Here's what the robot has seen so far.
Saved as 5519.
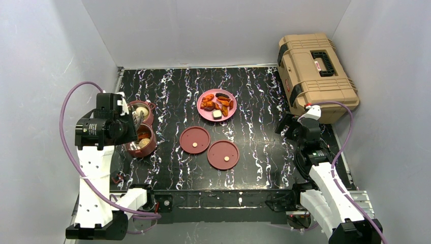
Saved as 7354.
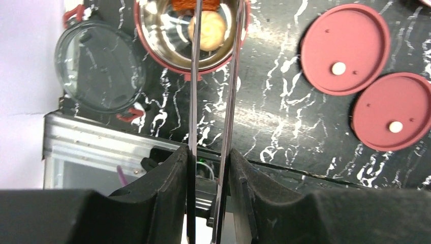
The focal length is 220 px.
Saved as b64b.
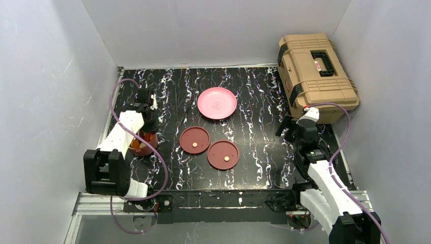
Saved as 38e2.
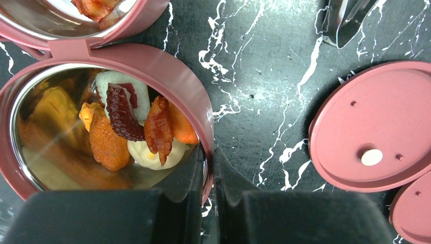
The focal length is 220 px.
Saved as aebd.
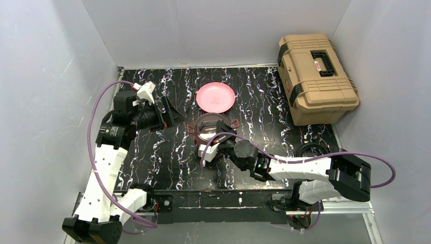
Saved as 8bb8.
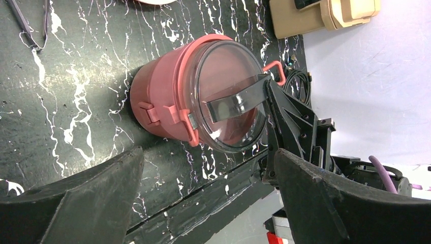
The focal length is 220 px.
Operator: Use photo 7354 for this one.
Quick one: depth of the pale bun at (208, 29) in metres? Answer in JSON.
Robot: {"result_m": 0.326}
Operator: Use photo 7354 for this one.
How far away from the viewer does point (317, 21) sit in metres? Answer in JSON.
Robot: {"result_m": 0.348}
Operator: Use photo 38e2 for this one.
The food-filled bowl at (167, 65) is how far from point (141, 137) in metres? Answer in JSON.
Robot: {"result_m": 0.061}
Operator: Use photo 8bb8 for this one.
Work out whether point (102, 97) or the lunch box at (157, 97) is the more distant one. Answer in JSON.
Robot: {"result": "point (102, 97)"}
